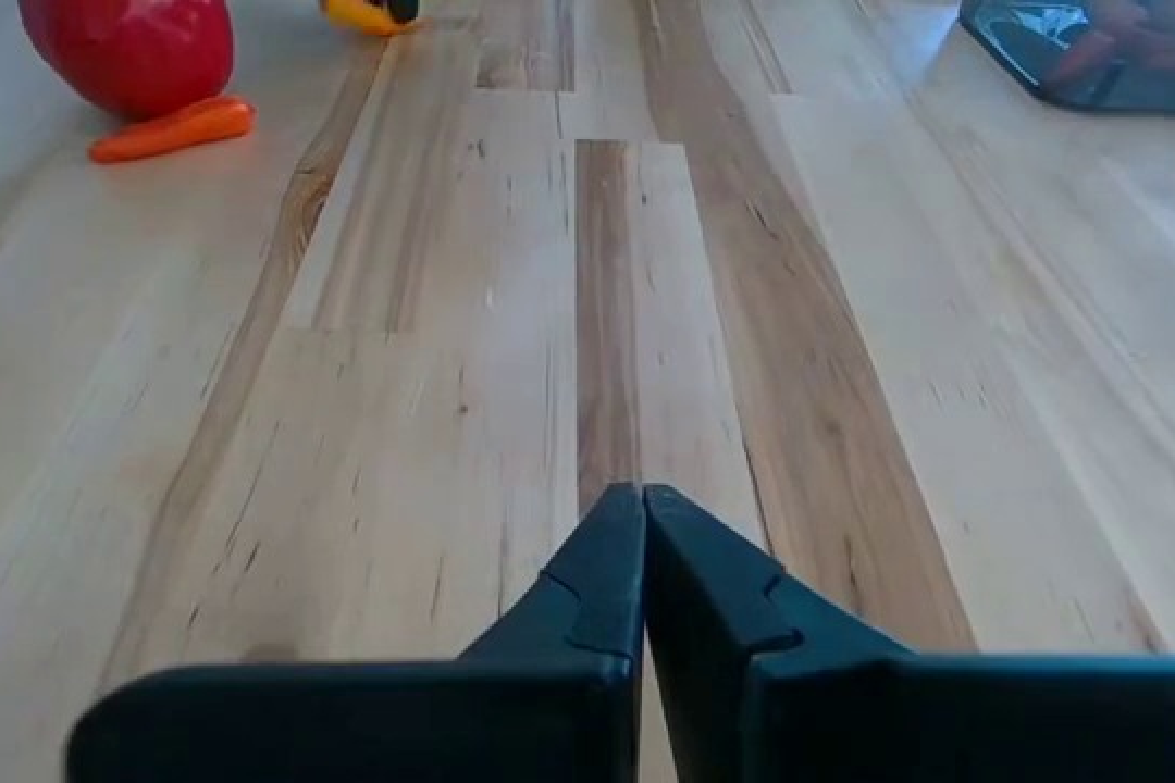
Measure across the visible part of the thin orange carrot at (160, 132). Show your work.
Actual size ≈ 5.7 cm
Edge pixels: (90, 149), (253, 110)
Size in pixels = sqrt((253 - 90)^2 + (149 - 110)^2) = 168 px
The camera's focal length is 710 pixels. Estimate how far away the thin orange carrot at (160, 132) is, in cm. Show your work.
Depth = focal length * actual size / size in pixels = 710 * 5.7 / 168 = 24.1 cm
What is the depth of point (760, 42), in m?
0.358
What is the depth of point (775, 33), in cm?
36.6
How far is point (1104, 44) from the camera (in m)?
0.305
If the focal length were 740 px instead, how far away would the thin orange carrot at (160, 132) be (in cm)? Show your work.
Depth = focal length * actual size / size in pixels = 740 * 5.7 / 168 = 25.1 cm
